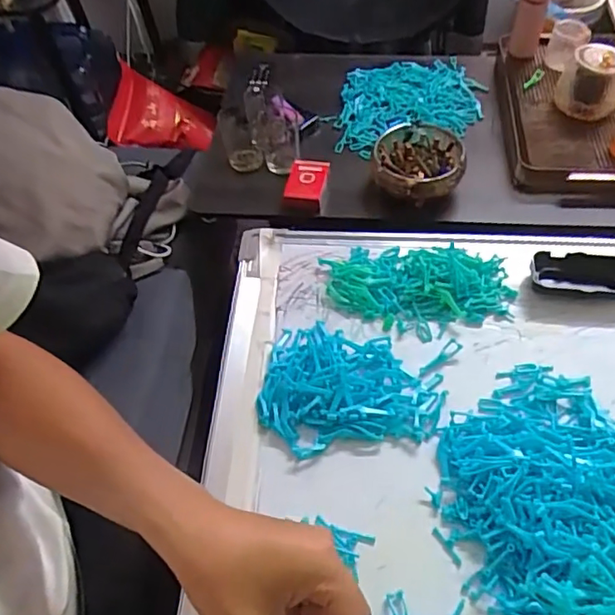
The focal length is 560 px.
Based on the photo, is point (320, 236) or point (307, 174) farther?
point (307, 174)

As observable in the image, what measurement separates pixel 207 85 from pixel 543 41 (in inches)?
46.47

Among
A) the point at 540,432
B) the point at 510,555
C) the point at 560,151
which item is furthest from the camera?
the point at 560,151

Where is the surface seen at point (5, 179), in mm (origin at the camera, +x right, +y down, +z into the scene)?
(-447, -189, 883)

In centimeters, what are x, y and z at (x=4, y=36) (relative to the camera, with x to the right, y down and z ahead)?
(-68.5, -61.7, 136.8)

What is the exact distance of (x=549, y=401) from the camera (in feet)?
1.658

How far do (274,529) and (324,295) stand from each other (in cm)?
30.6

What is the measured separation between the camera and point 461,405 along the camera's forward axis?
516mm

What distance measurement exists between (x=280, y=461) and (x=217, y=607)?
0.616 ft

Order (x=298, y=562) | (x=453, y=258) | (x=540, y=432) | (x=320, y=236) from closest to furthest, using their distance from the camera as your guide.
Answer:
1. (x=298, y=562)
2. (x=540, y=432)
3. (x=453, y=258)
4. (x=320, y=236)

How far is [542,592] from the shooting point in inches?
14.92

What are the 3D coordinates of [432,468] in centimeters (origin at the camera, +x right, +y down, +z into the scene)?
(11.2, 14.3, 48.0)

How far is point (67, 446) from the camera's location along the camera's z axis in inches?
15.04

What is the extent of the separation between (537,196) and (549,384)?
42.4 cm

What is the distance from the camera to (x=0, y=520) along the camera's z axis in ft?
1.428

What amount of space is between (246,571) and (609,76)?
35.09 inches

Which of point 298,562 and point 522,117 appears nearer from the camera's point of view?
point 298,562

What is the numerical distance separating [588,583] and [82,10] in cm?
200.1

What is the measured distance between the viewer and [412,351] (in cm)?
56.1

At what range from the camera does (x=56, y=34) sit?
132.2 centimetres

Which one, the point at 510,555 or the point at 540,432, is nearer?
the point at 510,555

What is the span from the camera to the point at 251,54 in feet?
6.369

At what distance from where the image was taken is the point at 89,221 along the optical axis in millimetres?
868
